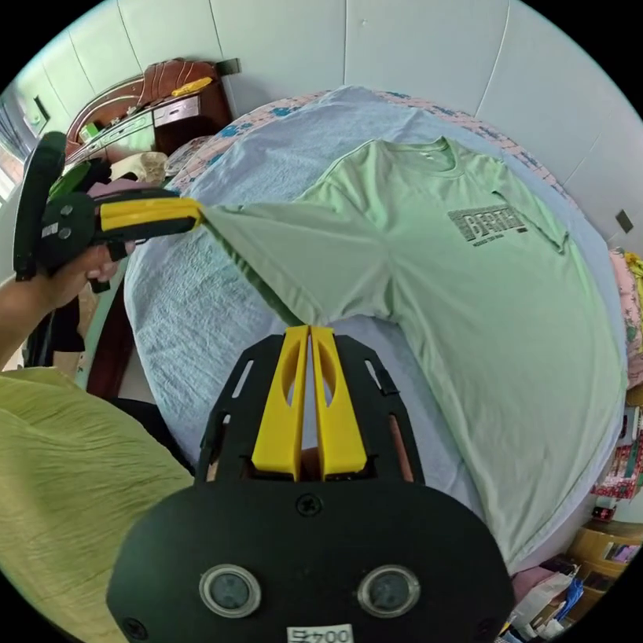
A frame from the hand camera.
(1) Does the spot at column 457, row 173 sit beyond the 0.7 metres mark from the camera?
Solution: no
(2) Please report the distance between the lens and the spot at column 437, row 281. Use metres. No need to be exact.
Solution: 0.26
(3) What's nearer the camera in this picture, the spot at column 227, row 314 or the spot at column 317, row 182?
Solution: spot at column 227, row 314
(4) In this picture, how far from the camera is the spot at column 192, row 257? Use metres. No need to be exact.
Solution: 0.27
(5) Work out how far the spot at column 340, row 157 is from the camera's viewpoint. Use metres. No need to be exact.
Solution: 0.32
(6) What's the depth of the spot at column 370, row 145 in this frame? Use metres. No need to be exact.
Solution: 0.32
